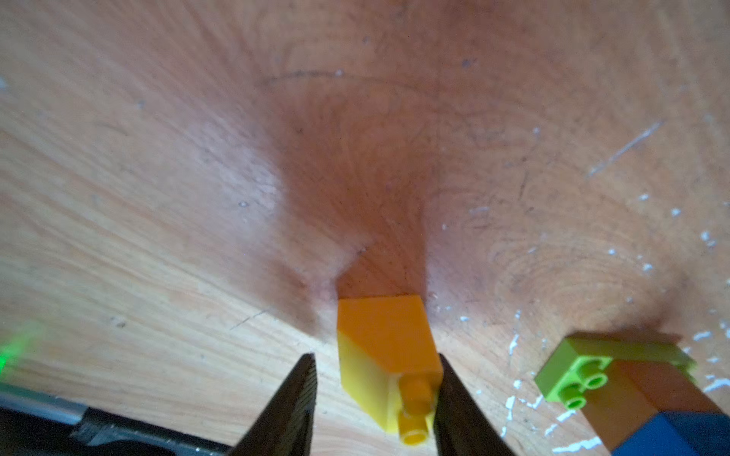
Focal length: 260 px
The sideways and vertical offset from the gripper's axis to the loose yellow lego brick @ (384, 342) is 5 mm right and 19 mm up.
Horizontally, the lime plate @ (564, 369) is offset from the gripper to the right.
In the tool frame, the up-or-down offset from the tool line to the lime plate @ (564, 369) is 21 mm down.
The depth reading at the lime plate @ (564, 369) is 115 mm.
